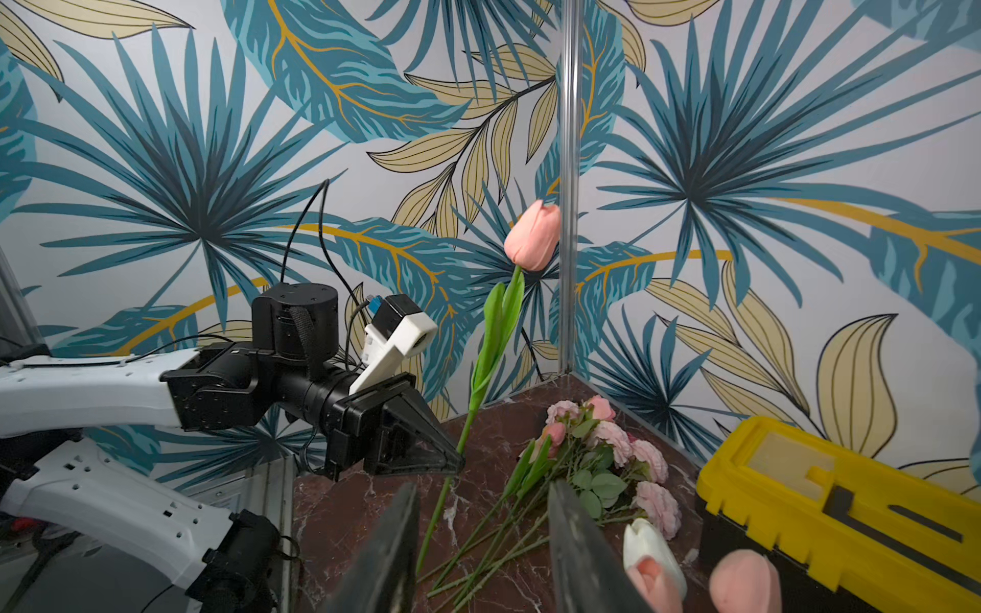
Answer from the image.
A person stands in front of the camera, facing it. Which of their hands, right or left, is farther from the white tulip at 645,541?
Answer:
Right.
When adding a border on one side to centre the white tulip at 645,541, which side is left without a border, left or right?
Answer:
Left.
